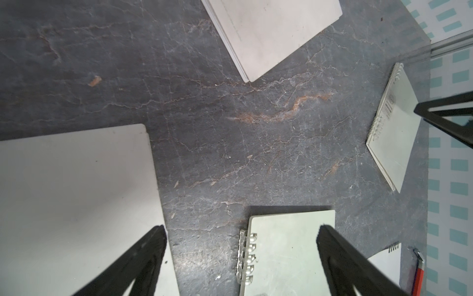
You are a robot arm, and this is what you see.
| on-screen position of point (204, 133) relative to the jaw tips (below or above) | above |
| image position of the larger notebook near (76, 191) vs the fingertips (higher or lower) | higher |
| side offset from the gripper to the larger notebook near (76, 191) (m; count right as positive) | -0.11 |
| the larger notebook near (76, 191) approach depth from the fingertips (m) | 0.02 |
